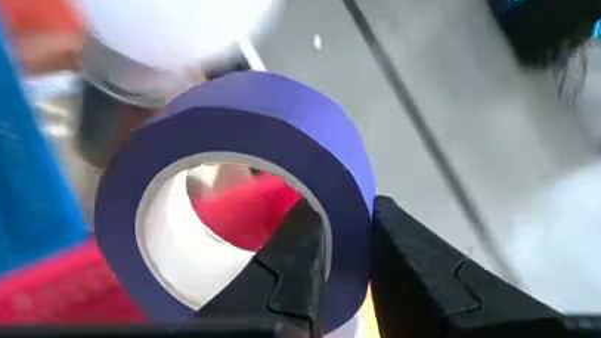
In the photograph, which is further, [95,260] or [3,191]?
[3,191]

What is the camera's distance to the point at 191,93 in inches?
4.06

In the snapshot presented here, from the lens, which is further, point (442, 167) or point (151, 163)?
point (442, 167)

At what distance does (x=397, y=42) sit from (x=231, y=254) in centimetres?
197.3

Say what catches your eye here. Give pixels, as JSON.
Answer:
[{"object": "blue tape roll", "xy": [237, 188]}, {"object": "blue tape ring", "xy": [349, 211]}]

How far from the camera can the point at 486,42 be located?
2378 mm

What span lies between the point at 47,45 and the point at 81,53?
0.087 metres

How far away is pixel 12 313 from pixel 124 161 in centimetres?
8.1

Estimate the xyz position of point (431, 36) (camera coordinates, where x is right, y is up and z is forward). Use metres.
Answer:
(0.599, 0.607, 2.138)

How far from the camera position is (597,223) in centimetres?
216.7

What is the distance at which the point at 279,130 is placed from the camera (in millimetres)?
93

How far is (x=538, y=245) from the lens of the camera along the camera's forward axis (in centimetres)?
187.3

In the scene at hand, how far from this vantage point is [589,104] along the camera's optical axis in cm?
252.2

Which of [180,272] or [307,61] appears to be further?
[307,61]

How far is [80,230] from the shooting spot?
161 millimetres

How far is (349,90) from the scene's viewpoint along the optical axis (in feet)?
5.495

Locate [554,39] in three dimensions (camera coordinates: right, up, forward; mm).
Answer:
(1252, 640, 2294)
